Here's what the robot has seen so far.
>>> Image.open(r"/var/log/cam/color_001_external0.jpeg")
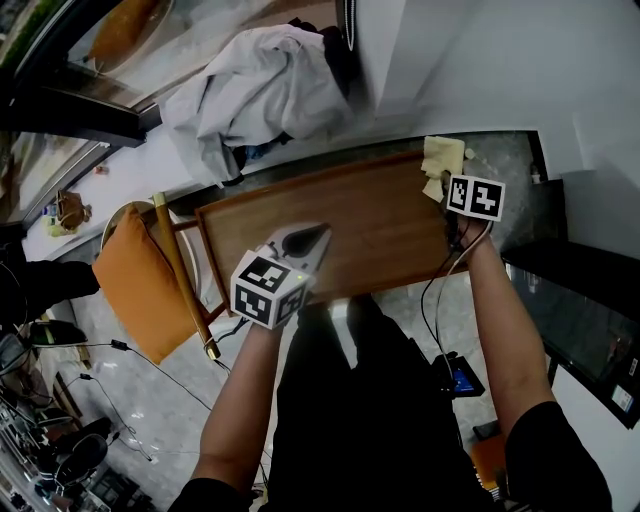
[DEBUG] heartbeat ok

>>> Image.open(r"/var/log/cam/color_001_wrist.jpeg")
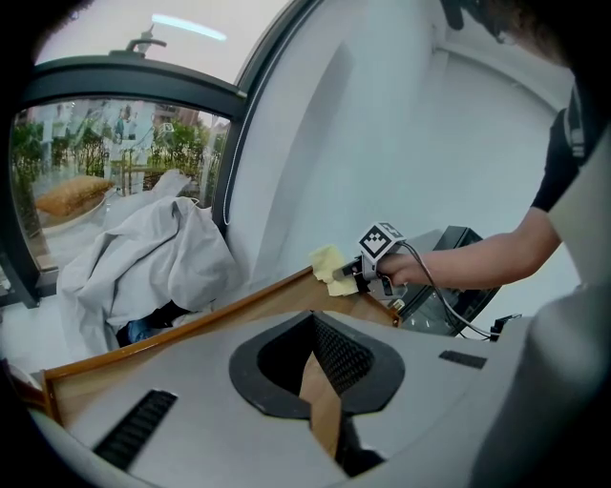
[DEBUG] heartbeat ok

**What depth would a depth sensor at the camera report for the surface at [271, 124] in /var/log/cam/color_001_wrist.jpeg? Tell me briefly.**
Somewhere near 0.337m.

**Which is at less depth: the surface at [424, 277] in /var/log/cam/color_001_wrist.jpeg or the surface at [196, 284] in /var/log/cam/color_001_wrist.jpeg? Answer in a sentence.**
The surface at [424, 277] in /var/log/cam/color_001_wrist.jpeg is the nearer one.

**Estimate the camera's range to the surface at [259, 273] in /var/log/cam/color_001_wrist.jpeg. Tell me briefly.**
Somewhere near 0.501m.

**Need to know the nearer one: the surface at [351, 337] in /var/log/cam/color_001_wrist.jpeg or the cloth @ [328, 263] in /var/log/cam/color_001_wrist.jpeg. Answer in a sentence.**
The closer one is the surface at [351, 337] in /var/log/cam/color_001_wrist.jpeg.

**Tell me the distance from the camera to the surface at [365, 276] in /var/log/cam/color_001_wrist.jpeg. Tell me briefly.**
Approximately 0.286m.

